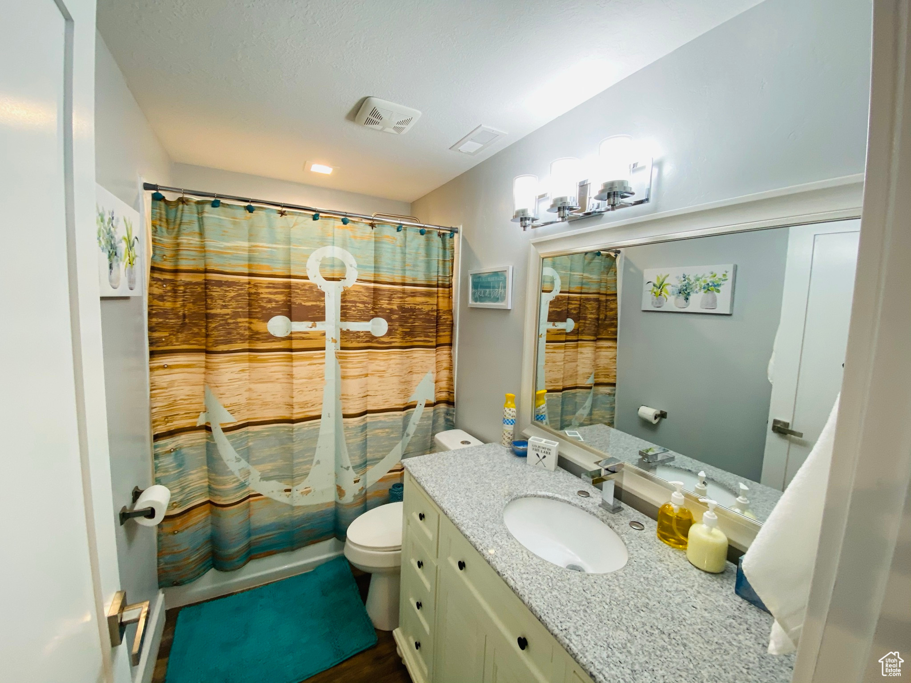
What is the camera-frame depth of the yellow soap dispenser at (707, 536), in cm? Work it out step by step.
Edges: (713, 500), (704, 570)
Real size parallel to the image plane ≈ 18.4 cm
Apparent size = √((713 − 704)² + (570 − 500)²) = 71 px
Focal length ≈ 360 px
Depth = focal length × real size / apparent size = 360 × 18.4 / 71 = 93.3 cm
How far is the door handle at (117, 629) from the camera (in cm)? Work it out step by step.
Edges: (145, 600), (132, 665)
Real size parallel to the image plane ≈ 10.7 cm
Apparent size = √((145 − 132)² + (665 − 600)²) = 66 px
Depth = focal length × real size / apparent size = 360 × 10.7 / 66 = 58.4 cm
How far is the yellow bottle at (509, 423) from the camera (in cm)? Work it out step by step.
Edges: (511, 393), (507, 447)
Real size parallel to the image plane ≈ 25.8 cm
Apparent size = √((511 − 507)² + (447 − 393)²) = 54 px
Depth = focal length × real size / apparent size = 360 × 25.8 / 54 = 172.0 cm
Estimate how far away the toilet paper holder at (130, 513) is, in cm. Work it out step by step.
Edges: (137, 485), (121, 525)
Real size parallel to the image plane ≈ 14.2 cm
Apparent size = √((137 − 121)² + (525 − 485)²) = 43 px
Depth = focal length × real size / apparent size = 360 × 14.2 / 43 = 118.9 cm
